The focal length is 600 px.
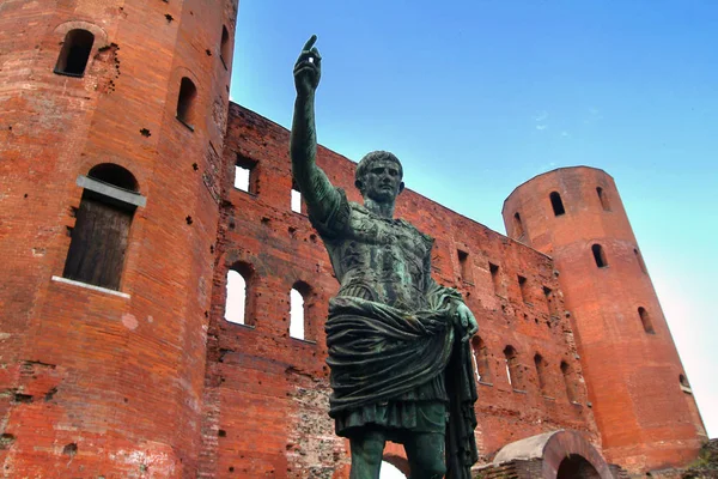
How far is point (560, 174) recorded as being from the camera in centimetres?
2436

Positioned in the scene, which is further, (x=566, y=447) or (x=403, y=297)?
(x=566, y=447)

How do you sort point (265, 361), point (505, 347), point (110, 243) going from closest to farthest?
1. point (110, 243)
2. point (265, 361)
3. point (505, 347)

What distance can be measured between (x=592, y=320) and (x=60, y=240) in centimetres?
1798

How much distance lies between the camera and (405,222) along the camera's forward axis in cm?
381

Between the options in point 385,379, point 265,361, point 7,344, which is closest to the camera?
point 385,379

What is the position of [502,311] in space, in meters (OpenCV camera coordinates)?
(4.62, 2.34, 19.52)

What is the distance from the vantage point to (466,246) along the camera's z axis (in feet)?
65.7

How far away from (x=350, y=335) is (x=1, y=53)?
1032 cm

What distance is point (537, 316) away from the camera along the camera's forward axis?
67.9 feet

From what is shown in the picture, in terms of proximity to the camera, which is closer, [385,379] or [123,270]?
[385,379]

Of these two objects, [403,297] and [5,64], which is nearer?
[403,297]

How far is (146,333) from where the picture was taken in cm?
899

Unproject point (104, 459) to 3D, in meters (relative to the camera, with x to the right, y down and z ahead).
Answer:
(-3.25, 2.81, 7.74)

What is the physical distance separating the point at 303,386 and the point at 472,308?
7.46m

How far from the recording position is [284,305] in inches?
517

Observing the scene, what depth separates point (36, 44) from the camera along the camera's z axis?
10539 millimetres

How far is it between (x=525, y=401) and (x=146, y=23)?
14145 mm

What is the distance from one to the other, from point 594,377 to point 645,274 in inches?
190

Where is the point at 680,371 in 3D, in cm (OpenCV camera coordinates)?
(1089, 448, 2048)

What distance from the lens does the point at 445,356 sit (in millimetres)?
3068

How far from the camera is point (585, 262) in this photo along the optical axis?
2231 centimetres

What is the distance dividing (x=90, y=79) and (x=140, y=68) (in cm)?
97
